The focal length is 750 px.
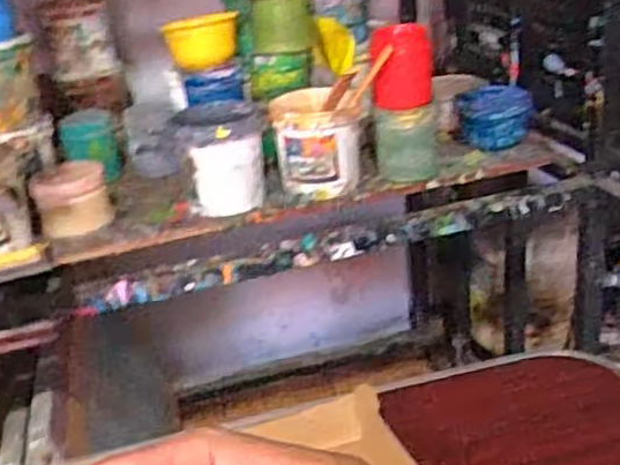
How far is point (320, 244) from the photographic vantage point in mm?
928

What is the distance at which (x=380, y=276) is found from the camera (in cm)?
173.0

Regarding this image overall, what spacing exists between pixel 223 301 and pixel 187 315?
3.27 inches

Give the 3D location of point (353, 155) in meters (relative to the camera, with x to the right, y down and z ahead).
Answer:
(0.058, -0.103, 0.991)

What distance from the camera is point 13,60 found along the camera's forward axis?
941 mm

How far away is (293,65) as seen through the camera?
1.085 metres

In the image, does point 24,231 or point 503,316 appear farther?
point 503,316

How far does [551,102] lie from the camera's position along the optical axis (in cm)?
107.1

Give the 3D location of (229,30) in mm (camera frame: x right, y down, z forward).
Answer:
(-115, -288, 1054)

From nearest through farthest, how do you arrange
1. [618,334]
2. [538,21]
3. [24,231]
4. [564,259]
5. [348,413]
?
[348,413], [24,231], [538,21], [564,259], [618,334]

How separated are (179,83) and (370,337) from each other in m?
0.852

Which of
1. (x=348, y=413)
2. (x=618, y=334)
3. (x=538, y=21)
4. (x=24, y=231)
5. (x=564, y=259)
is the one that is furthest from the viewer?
(x=618, y=334)

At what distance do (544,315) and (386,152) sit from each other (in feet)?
1.703

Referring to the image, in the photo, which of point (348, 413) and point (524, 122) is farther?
point (524, 122)

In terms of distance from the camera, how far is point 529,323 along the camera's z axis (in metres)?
1.343

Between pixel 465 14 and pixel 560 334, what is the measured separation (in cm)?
57.4

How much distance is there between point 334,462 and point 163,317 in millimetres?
1402

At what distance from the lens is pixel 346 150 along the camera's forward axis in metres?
0.984

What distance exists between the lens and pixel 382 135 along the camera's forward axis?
1008 mm

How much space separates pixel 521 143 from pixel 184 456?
38.63 inches

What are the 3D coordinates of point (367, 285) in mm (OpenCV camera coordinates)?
(131, 121, 1727)

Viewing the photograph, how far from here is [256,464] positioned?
0.222 metres

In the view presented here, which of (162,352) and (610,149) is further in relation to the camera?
(162,352)
